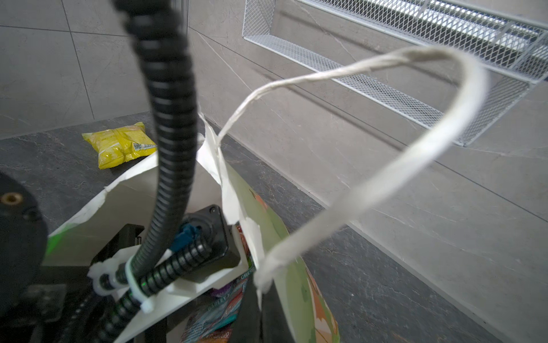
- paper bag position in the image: (133, 190)
